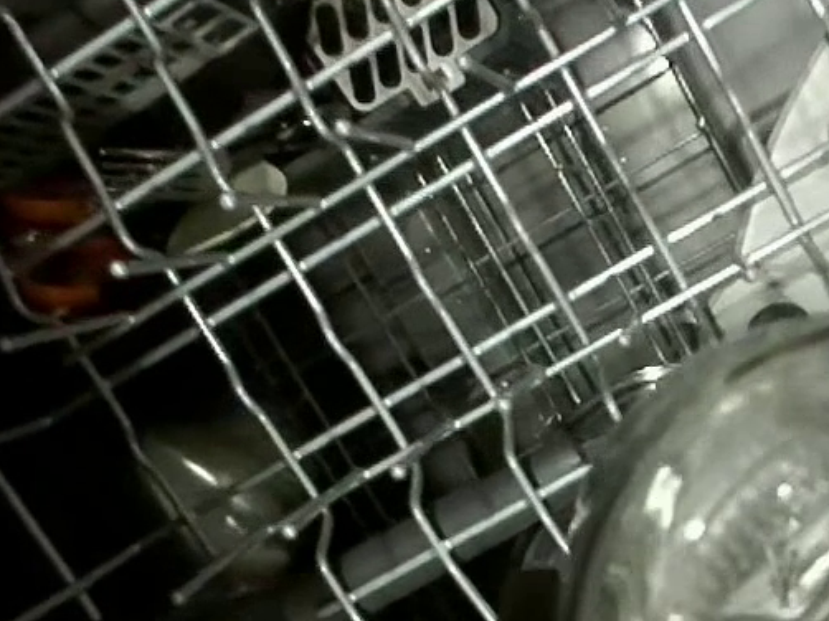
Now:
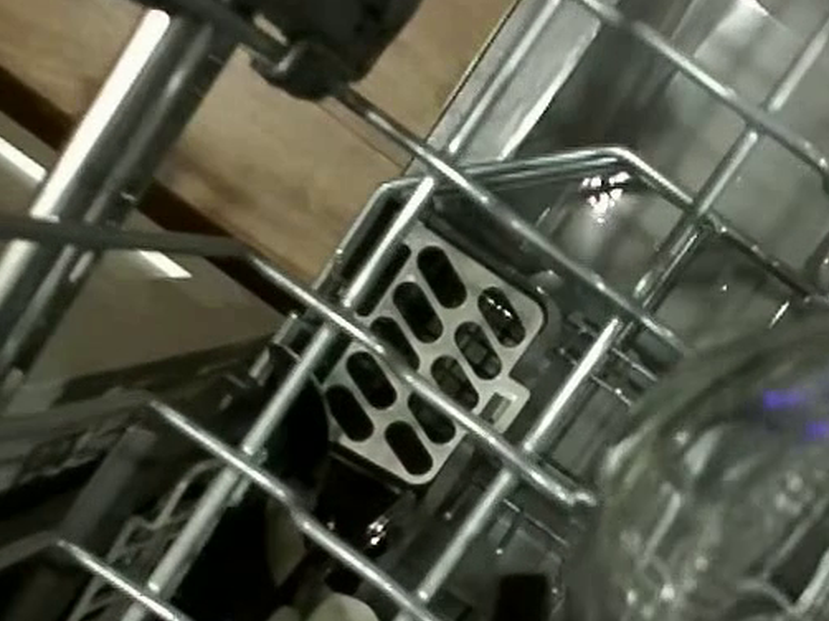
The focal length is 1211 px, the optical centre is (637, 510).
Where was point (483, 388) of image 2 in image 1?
[432, 57]
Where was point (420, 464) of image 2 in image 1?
[365, 95]
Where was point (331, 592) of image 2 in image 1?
[264, 162]
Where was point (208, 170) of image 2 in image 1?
out of view
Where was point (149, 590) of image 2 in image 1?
[142, 10]
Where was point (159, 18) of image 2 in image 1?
out of view
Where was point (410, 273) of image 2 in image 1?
out of view
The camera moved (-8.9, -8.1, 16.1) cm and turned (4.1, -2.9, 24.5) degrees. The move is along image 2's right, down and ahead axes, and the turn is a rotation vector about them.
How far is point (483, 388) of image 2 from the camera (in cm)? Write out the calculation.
Same point in image 1: (432, 57)
Lens distortion: small
With the camera's turn undone = (432, 57) rotated by (-4.1, 2.9, -24.5) degrees = (351, 263)
Disparity in x = 351 − 483 = -132 px
Pixels from centre = 351 − 637 = -286 px
Depth = (focal length × move right − pixels from centre × move ahead) / disparity = (1211 × (-8.9) − (-286) × 16.1) / (-132) = (-10777.9 − (-4604.6)) / (-132) = -6173.3 / (-132) = 46.8 cm
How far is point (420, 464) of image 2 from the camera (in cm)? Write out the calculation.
Same point in image 1: (365, 95)
Lens distortion: small
With the camera's turn undone = (365, 95) rotated by (-4.1, 2.9, -24.5) degrees = (307, 323)
Disparity in y = 323 − 464 = -141 px
Pixels from centre = 323 − 510 = -187 px
Depth = (focal length × move down − pixels from centre × move ahead) / disparity = (1211 × (-8.1) − (-187) × 16.1) / (-141) = (-9809.1 − (-3010.7)) / (-141) = -6798.4 / (-141) = 48.2 cm
